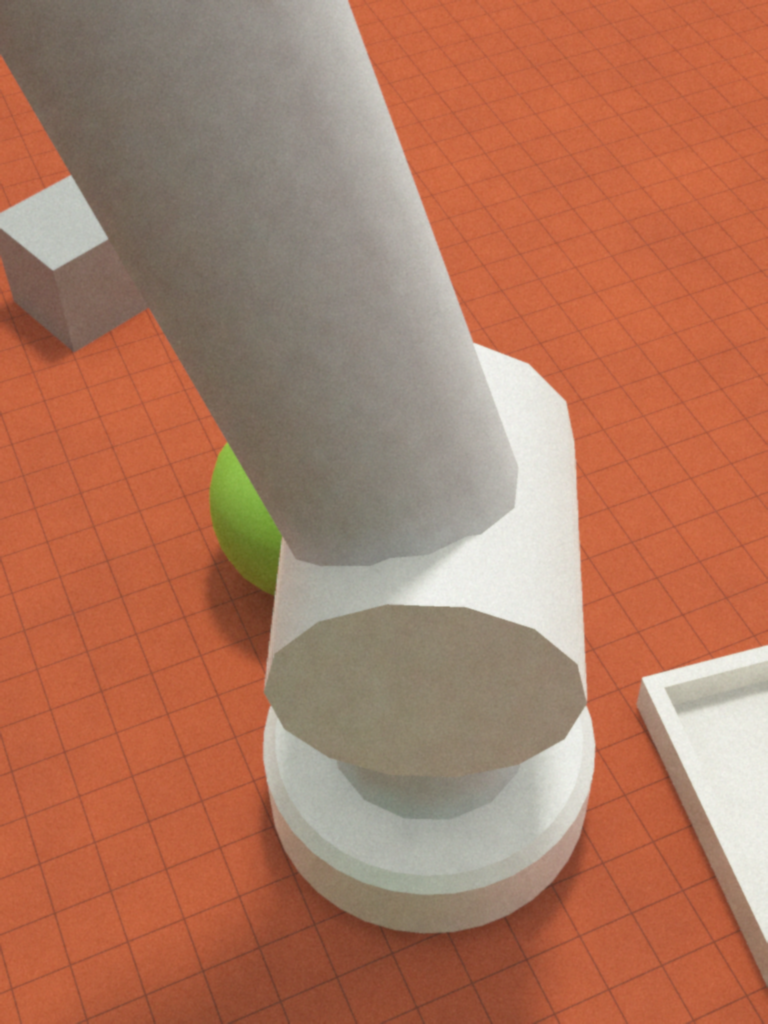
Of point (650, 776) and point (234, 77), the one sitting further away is point (650, 776).
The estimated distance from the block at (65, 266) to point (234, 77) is 35.2 centimetres.
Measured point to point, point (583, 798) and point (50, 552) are 22.3 centimetres apart.
